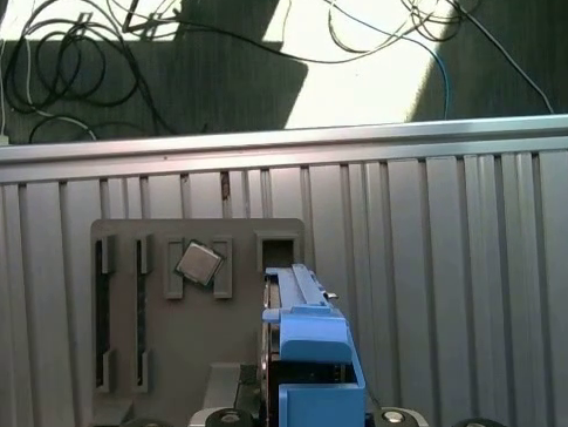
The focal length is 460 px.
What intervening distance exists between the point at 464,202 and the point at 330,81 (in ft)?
3.049

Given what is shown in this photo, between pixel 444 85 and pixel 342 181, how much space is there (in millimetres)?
1028

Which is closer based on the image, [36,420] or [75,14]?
[36,420]

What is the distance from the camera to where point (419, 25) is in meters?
1.344

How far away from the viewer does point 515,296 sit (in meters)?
0.479

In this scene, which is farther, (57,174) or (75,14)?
(75,14)

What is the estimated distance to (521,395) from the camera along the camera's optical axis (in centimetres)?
48.0

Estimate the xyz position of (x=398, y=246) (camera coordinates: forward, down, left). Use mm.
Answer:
(472, 34, -117)

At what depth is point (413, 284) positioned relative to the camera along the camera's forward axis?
0.473 meters

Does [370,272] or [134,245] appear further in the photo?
[370,272]

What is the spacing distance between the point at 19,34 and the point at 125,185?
1.106 metres

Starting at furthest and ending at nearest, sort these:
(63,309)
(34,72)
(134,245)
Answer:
(34,72) → (63,309) → (134,245)

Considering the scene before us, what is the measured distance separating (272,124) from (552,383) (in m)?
0.989

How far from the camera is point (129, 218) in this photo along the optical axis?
45.6 centimetres

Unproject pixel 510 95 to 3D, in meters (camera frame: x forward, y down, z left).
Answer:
(1.358, -0.348, -0.667)

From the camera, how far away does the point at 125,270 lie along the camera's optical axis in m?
0.441

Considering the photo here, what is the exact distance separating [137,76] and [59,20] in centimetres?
27.0

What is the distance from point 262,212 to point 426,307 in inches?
7.60

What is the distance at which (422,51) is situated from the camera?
134.5 centimetres

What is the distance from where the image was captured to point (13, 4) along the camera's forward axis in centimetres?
126.7

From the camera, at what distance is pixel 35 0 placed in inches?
49.96

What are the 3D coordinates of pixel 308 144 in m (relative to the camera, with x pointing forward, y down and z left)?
(0.466, -0.069, -0.025)

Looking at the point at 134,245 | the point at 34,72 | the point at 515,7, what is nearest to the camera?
the point at 134,245
